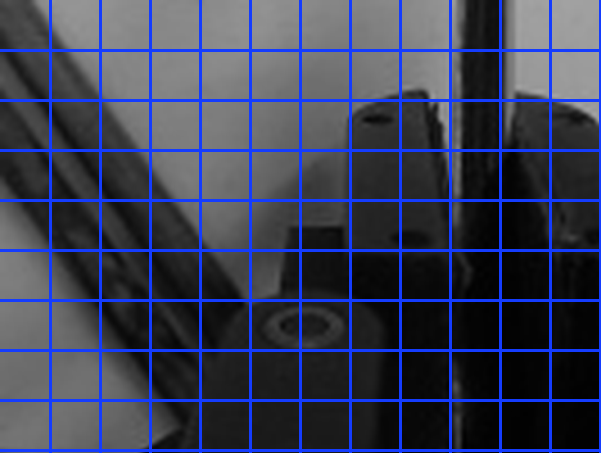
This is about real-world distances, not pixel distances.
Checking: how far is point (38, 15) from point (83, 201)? I'd say 1.9 centimeters.
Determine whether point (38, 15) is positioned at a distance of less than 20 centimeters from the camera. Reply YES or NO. YES
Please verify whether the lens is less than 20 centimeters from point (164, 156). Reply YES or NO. YES
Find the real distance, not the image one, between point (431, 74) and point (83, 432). About 5.7 centimeters.
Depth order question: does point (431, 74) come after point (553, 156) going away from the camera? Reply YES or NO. YES
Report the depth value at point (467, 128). That's 9.2 centimeters.
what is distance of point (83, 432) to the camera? That's 10.5 centimeters.
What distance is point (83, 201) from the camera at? 10.3 centimeters from the camera.
